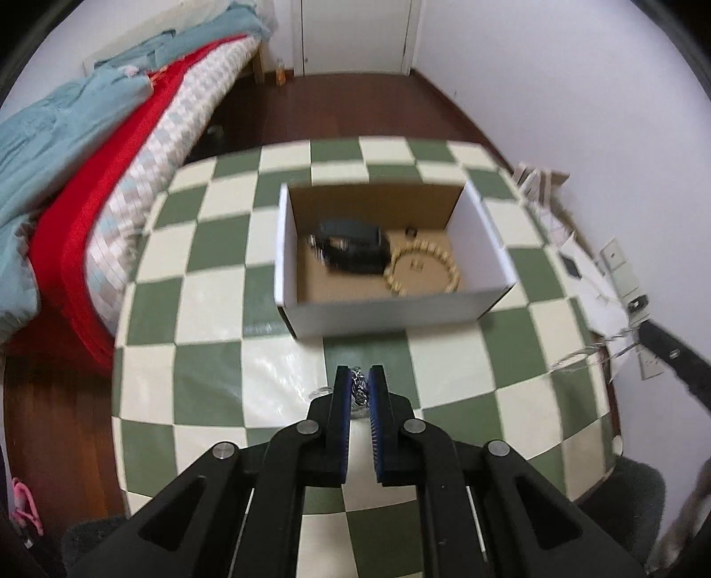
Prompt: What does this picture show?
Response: It shows a gripper's view of an open box on a checked table in a room with a bed along the left side.

Prompt: For this image, determine the depth of point (184, 321). Use cm.
Response: I'd say 23.2 cm.

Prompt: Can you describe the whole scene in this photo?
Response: A table with a green-and-cream checked top stands in a room with a dark wood floor and pale walls, and an open cardboard box holding a dark object and a beaded loop sits on it. A bed with red, patterned and blue-green bedding is on the left, and a white door is at the back. Dark gripper jaws reach in from the bottom of the view.

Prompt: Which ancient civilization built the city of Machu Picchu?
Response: Machu Picchu was built by the Inca.

Prompt: Does the green-and-cream checked table at (449, 369) appear deeper in the image than point (575, 186)? Write 1 for yes and 0 for no.
Response: 0

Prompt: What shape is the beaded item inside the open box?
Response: A round loop

Prompt: From this vantage point, how far off is point (449, 298)? Use cm.
Response: Somewhere near 18.9 cm.

